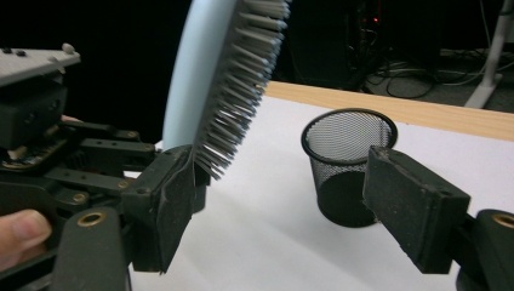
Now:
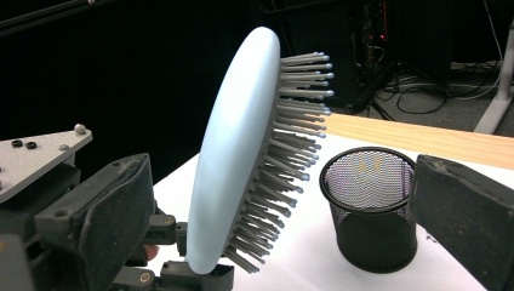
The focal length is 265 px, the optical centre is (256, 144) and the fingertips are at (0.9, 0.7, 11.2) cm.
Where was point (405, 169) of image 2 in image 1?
[383, 128]
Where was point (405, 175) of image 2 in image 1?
[383, 132]
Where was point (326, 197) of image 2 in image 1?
[307, 152]
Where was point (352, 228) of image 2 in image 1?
[328, 182]
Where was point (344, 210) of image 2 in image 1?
[323, 163]
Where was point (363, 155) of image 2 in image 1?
[344, 116]
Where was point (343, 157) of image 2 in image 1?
[325, 117]
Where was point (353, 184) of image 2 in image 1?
[333, 141]
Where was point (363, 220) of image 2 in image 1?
[339, 173]
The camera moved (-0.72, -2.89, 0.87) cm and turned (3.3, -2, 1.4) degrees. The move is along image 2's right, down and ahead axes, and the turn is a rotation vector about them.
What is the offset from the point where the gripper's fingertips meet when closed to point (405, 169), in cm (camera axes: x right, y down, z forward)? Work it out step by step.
Match in image 1: (383, 128)
Lens distortion: small
Corrected for the turn = (383, 128) rotated by (-3.3, 2, -1.4) degrees = (394, 140)
Parallax in y = 140 − 169 = -29 px
Pixels from centre = 140 − 144 = -4 px
Depth = (focal length × move down − pixels from centre × move ahead) ÷ parallax = (265 × (-2.89) − (-4) × 0.87) ÷ (-29) = (-765.85 − (-3.48)) ÷ (-29) = -762.37 ÷ (-29) = 26.3 cm
Right of the camera = (x − centre x) × depth ÷ focal length = (405 − 256) × 26.3 ÷ 265 = 14.8 cm
Down from the camera = (y − centre y) × depth ÷ focal length = (169 − 144) × 26.3 ÷ 265 = 2.5 cm
From the fingertips = (right, down, depth) − fingertips = (14.8, 2.5, 26.3) − (0.9, 0.7, 11.2) = (13.9, 1.8, 15.1) cm
Would closing now pinch that exact spot? no
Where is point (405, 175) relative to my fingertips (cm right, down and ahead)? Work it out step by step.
Match in image 1: (383, 132)
Lens distortion: small
Corrected for the turn = (383, 132) rotated by (-3.3, 2, -1.4) degrees = (394, 144)
Parallax in y = 144 − 175 = -31 px
Pixels from centre = 144 − 144 = 0 px
Depth = (focal length × move down − pixels from centre × move ahead) ÷ parallax = (265 × (-2.89) − 0 × 0.87) ÷ (-31) = (-765.85 − 0) ÷ (-31) = -765.85 ÷ (-31) = 24.7 cm
Right of the camera = (x − centre x) × depth ÷ focal length = (405 − 256) × 24.7 ÷ 265 = 13.9 cm
Down from the camera = (y − centre y) × depth ÷ focal length = (175 − 144) × 24.7 ÷ 265 = 2.9 cm
From the fingertips = (right, down, depth) − fingertips = (13.9, 2.9, 24.7) − (0.9, 0.7, 11.2) = (13.0, 2.2, 13.5) cm
Would closing now pinch that exact spot? no
